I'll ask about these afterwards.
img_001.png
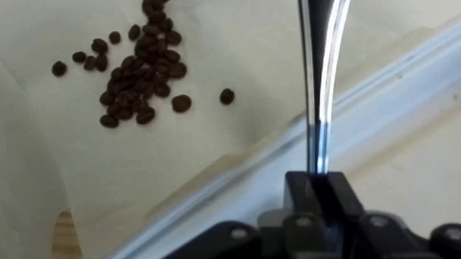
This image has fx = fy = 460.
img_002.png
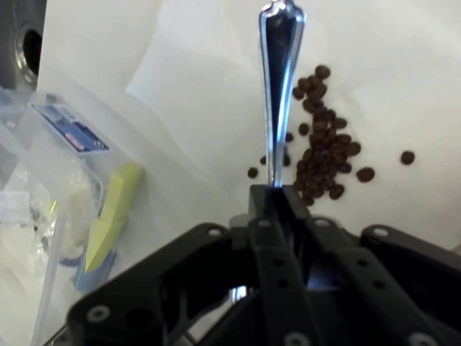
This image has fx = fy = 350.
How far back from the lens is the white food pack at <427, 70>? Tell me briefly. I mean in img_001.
Somewhere near 0.187 m.
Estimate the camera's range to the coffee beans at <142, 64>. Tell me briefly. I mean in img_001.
0.276 m.
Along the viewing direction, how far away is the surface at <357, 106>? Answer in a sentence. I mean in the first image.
It's about 0.187 m away.
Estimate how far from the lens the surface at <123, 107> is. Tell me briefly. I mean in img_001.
0.280 m from the camera.
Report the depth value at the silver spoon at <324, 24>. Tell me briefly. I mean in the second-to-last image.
Somewhere near 0.147 m.
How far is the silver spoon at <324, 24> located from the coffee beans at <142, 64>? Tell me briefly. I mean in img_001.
Somewhere around 0.153 m.
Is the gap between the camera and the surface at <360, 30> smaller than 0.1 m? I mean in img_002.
no
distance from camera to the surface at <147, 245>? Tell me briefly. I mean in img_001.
Roughly 0.194 m from the viewpoint.
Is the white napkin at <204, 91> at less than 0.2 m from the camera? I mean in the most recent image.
no
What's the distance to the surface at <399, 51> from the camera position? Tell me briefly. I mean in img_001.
Maybe 0.179 m.
